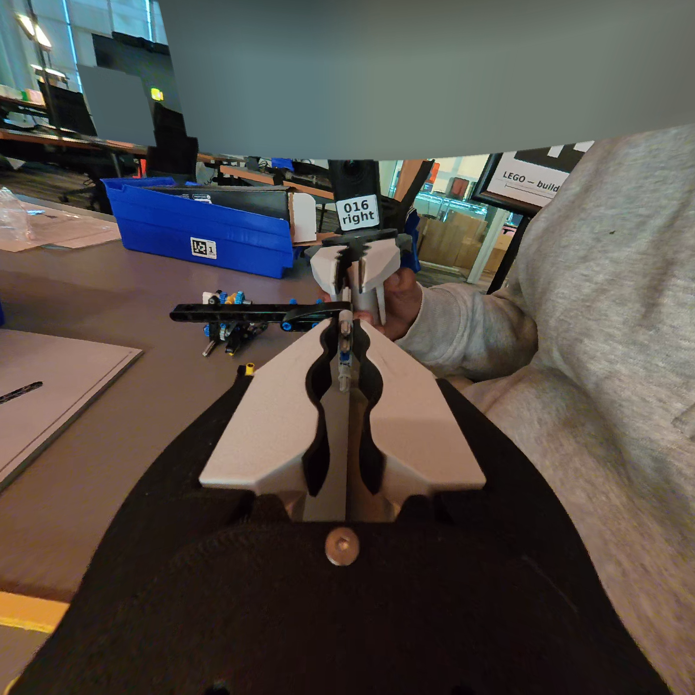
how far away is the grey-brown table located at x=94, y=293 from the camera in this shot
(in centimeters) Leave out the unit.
35.2
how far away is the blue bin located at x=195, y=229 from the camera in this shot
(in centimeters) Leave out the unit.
47.3
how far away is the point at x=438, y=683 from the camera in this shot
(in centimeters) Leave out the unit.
3.7
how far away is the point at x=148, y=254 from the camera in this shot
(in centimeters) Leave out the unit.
49.9
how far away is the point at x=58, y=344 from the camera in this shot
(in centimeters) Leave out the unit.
26.1
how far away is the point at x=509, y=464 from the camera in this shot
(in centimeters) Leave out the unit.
6.8
